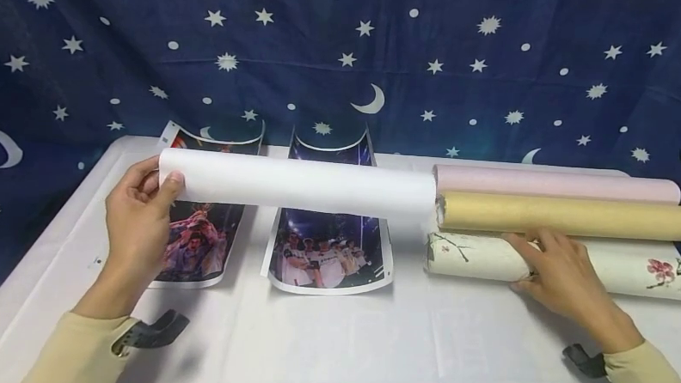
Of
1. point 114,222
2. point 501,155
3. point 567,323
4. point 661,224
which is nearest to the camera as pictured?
point 114,222

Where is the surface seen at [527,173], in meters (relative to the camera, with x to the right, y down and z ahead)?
(0.319, -0.033, 0.657)

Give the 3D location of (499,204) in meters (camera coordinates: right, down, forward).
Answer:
(0.249, 0.023, 0.614)

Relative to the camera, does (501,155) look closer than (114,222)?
No

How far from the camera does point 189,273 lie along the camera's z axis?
1.982 ft

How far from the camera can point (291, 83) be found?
0.681 m

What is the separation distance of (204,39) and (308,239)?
0.376m

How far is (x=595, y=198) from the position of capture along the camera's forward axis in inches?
24.20

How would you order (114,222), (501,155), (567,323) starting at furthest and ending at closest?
1. (501,155)
2. (567,323)
3. (114,222)

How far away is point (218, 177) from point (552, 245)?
1.466ft

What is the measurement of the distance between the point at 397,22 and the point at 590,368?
0.571m

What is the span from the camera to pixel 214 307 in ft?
1.893

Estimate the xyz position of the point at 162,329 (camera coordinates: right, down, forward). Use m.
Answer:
(-0.176, 0.152, 0.439)

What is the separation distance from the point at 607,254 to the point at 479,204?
198 millimetres

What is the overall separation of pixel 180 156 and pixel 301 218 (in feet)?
0.752

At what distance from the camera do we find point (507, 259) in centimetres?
55.7

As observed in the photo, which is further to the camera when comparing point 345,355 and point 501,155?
point 501,155

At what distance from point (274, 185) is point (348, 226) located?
0.545ft

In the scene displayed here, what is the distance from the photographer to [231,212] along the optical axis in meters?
0.635

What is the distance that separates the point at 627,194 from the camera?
0.623 metres

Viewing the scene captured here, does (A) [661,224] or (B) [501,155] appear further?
(B) [501,155]

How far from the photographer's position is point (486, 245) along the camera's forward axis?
0.557m

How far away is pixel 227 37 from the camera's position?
0.613 metres
